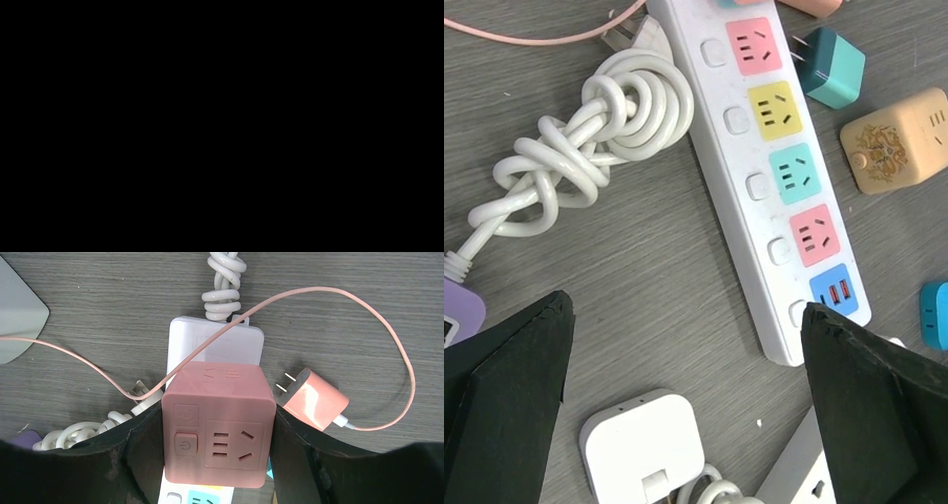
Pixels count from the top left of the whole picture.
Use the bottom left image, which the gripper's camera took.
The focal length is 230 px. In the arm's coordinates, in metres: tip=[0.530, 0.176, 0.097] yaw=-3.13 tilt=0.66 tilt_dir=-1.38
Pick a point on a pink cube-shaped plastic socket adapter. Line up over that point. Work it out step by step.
Pink cube-shaped plastic socket adapter: at (217, 419)
Spot straight below the gripper: (219, 404)
Offset right in the picture ≈ 0.005 m
Offset up in the picture ≈ 0.005 m, after correcting for the viewing angle (in raw pixels, the point is below the landing spot)
Picture right, in the arm's axes = (cos(yaw), sin(yaw)) = (cos(-3.13), sin(-3.13)) = (-1.000, -0.012)
Picture up, in the arm's axes = (-sin(yaw), cos(yaw)) = (0.012, -1.000)
Move = offset right × picture right + offset up × picture up = 0.005 × (-1.000, -0.012) + 0.005 × (0.012, -1.000) = (-0.005, -0.005) m
Target = tip + move = (0.530, 0.176) + (-0.005, -0.005) = (0.525, 0.171) m
Length of the move = √((-0.005)² + (-0.005)²) = 0.007 m
Lined up before moving (within 0.02 m)? 0.007 < 0.02, so yes
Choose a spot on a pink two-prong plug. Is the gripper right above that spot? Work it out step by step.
Pink two-prong plug: at (314, 398)
Spot straight below the gripper: (219, 404)
Offset right in the picture ≈ 0.075 m
Offset up in the picture ≈ -0.010 m, after correcting for the viewing angle (in raw pixels, the point is above the landing spot)
Picture right, in the arm's axes = (cos(yaw), sin(yaw)) = (cos(-3.13), sin(-3.13)) = (-1.000, -0.012)
Picture up, in the arm's axes = (-sin(yaw), cos(yaw)) = (0.012, -1.000)
Move = offset right × picture right + offset up × picture up = 0.075 × (-1.000, -0.012) + (-0.010) × (0.012, -1.000) = (-0.075, 0.009) m
Target = tip + move = (0.530, 0.176) + (-0.075, 0.009) = (0.455, 0.185) m
Length of the move = √((-0.075)² + 0.009²) = 0.076 m
Lined up (within 0.02 m)? 0.076 ≥ 0.02, so no
